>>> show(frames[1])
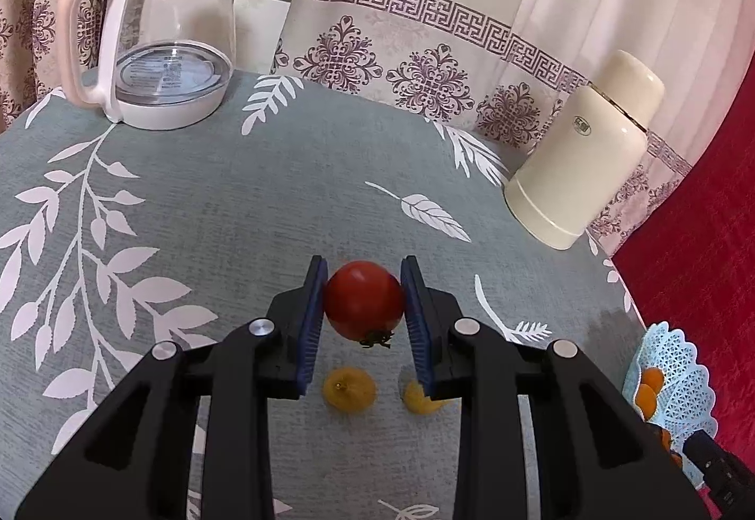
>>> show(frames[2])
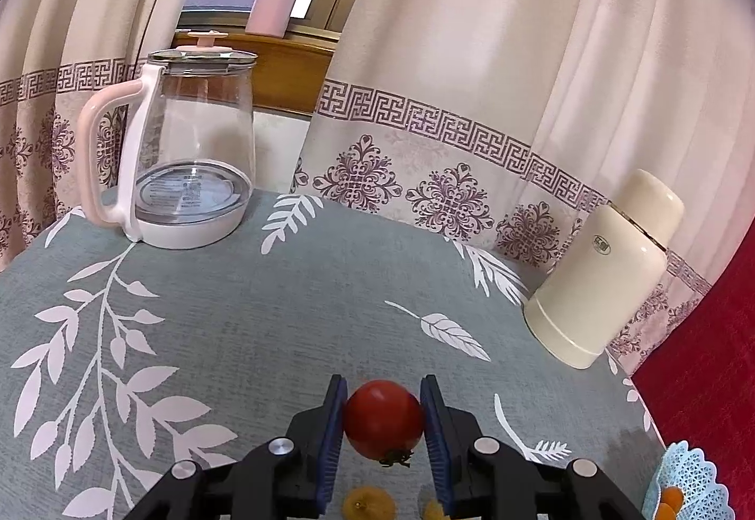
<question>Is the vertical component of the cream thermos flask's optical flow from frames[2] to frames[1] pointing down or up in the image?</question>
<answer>Up</answer>
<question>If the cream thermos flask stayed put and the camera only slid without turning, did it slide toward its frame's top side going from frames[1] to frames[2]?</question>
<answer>Yes</answer>
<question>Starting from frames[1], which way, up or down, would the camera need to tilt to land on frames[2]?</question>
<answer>Up</answer>
